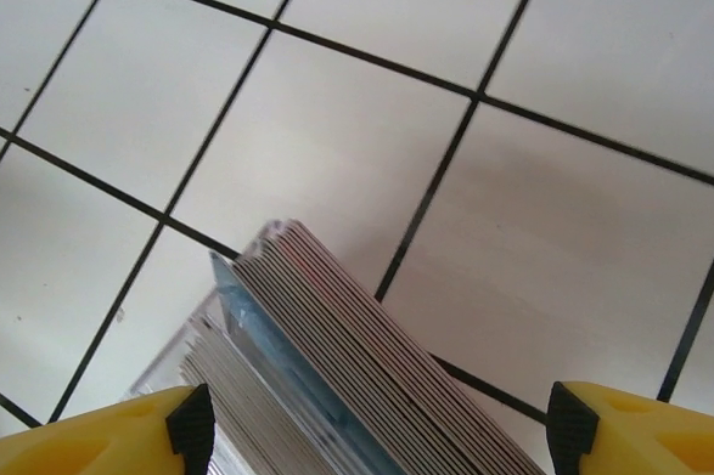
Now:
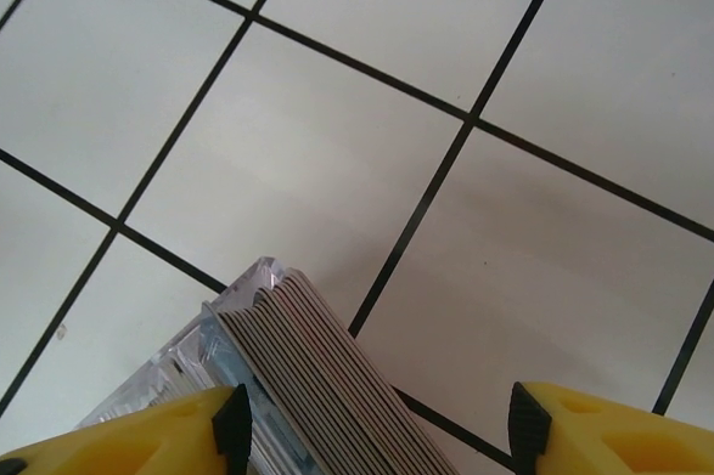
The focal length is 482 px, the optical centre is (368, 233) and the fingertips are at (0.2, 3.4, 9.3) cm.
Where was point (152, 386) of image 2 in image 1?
[186, 343]
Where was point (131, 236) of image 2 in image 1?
[178, 227]
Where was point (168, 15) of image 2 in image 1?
[199, 32]
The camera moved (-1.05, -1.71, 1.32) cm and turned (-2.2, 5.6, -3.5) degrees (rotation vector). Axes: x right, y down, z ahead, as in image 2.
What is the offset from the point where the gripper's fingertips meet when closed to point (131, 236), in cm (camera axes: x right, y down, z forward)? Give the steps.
Match in image 1: (178, 227)
Lens distortion: small
With the camera's turn undone = (178, 227) rotated by (2.2, -5.6, 3.5) degrees = (122, 194)
Parallax in y = 194 - 236 = -42 px
Pixels from centre = 194 - 233 = -39 px
Depth = (focal length * move down - pixels from centre * move ahead) / parallax = (482 * (-1.71) - (-39) * 1.32) / (-42) = (-824.22 - (-51.48)) / (-42) = -772.74 / (-42) = 18.4 cm
Right of the camera = (x - centre x) * depth / focal length = (131 - 368) * 18.4 / 482 = -9.0 cm
Down from the camera = (y - centre y) * depth / focal length = (236 - 233) * 18.4 / 482 = 0.1 cm
From the fingertips = (right, down, depth) - fingertips = (-9.0, 0.1, 18.4) - (0.2, 3.4, 9.3) = (-9.2, -3.3, 9.1) cm
Between the fingers? no
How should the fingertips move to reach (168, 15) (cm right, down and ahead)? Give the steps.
Match in image 1: (199, 32)
Lens distortion: small
With the camera's turn undone = (199, 32) rotated by (2.2, -5.6, 3.5) degrees = (155, -11)
Parallax in y = -11 - 15 = -26 px
Pixels from centre = -11 - 233 = -244 px
Depth = (focal length * move down - pixels from centre * move ahead) / parallax = (482 * (-1.71) - (-244) * 1.32) / (-26) = (-824.22 - (-322.08)) / (-26) = -502.14 / (-26) = 19.3 cm
Right of the camera ~ -8.1 cm
Down from the camera ~ -8.9 cm
From the fingertips = (right, down, depth) - fingertips = (-8.1, -8.9, 19.3) - (0.2, 3.4, 9.3) = (-8.3, -12.3, 10.0) cm
Between the fingers? no
